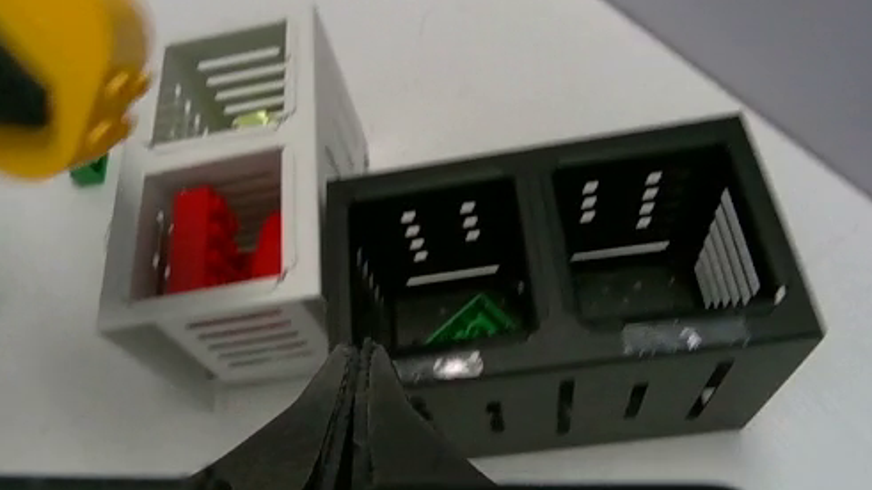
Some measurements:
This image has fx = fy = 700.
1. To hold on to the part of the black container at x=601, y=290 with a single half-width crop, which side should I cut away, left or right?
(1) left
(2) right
(1)
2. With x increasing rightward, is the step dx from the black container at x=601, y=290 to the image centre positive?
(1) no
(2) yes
(1)
